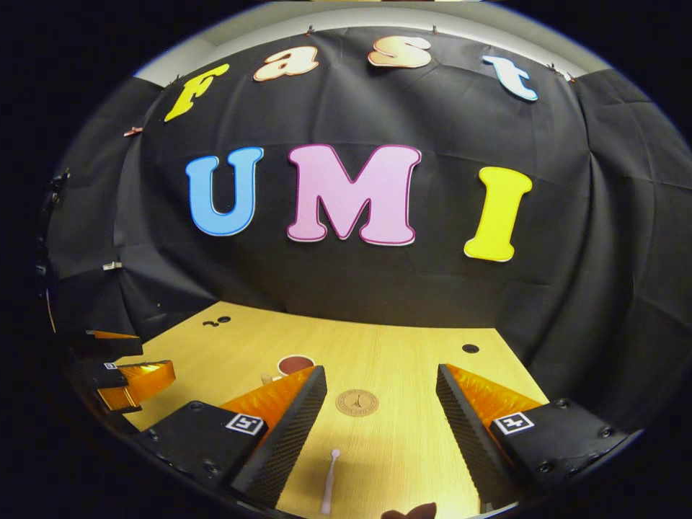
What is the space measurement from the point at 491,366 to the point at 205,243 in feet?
3.271

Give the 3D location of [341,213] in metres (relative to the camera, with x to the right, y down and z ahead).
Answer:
(-0.014, -0.143, 0.620)

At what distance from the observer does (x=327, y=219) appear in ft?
2.082

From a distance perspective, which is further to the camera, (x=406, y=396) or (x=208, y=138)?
(x=208, y=138)

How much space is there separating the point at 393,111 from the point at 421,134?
11.1 centimetres

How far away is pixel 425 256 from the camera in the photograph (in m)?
0.621

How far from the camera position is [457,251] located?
59.7 centimetres

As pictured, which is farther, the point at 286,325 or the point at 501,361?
the point at 286,325

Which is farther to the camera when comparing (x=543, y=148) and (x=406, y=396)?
(x=543, y=148)

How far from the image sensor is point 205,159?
2.018 ft

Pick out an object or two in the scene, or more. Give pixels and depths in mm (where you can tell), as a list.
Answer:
- white toothbrush [329, 480]
- coaster [357, 401]: 384 mm

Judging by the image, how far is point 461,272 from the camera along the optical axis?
2.005 ft

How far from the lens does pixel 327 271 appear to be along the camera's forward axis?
68.4 cm

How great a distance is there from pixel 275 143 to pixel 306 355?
676 millimetres

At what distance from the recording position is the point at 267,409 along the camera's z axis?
0.087 metres

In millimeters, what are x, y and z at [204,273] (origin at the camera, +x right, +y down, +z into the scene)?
(-551, 55, 776)

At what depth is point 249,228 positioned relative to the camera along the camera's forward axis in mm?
680

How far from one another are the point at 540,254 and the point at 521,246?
0.289 feet
